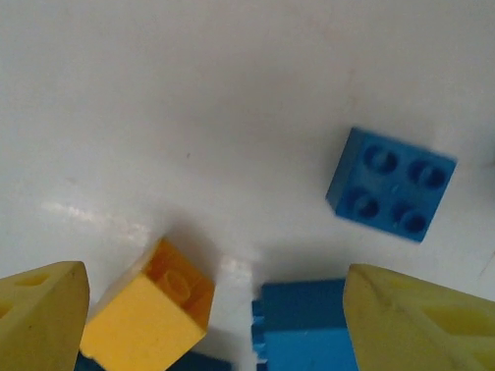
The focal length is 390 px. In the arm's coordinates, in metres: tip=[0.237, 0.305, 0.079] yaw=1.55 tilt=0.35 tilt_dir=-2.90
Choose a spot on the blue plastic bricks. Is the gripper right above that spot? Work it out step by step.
Blue plastic bricks: at (303, 315)
Where the gripper would land: (231, 206)
Offset right in the picture ≈ 0.028 m
Offset up in the picture ≈ -0.032 m
Picture right, in the arm's axes = (cos(yaw), sin(yaw)) = (cos(1.55), sin(1.55)) = (0.021, 1.000)
Picture up, in the arm's axes = (-sin(yaw), cos(yaw)) = (-1.000, 0.021)
Move = offset right * picture right + offset up * picture up = 0.028 * (0.021, 1.000) + (-0.032) * (-1.000, 0.021) = (0.033, 0.027) m
Goal = tip + move = (0.237, 0.305) + (0.033, 0.027) = (0.270, 0.332) m
Distance to move = sqrt(0.033^2 + 0.027^2) = 0.043 m
Lined up (within 0.02 m)? 0.043 >= 0.02, so no
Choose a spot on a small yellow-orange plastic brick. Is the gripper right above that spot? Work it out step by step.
Small yellow-orange plastic brick: at (146, 315)
Where the gripper would land: (231, 206)
Offset right in the picture ≈ -0.027 m
Offset up in the picture ≈ -0.031 m
Picture right, in the arm's axes = (cos(yaw), sin(yaw)) = (cos(1.55), sin(1.55)) = (0.021, 1.000)
Picture up, in the arm's axes = (-sin(yaw), cos(yaw)) = (-1.000, 0.021)
Move = offset right * picture right + offset up * picture up = -0.027 * (0.021, 1.000) + (-0.031) * (-1.000, 0.021) = (0.030, -0.028) m
Goal = tip + move = (0.237, 0.305) + (0.030, -0.028) = (0.267, 0.277) m
Distance to move = sqrt(0.030^2 + (-0.028)^2) = 0.041 m
Lined up (within 0.02 m)? 0.041 >= 0.02, so no
